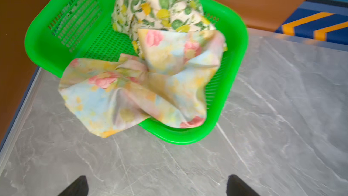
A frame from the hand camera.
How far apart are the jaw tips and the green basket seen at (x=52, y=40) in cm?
34.5
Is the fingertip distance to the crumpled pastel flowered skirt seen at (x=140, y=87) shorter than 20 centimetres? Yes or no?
Yes.
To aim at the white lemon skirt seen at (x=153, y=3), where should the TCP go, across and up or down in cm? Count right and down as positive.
-0.5, -11.6
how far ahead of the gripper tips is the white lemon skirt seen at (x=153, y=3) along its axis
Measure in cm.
20.4
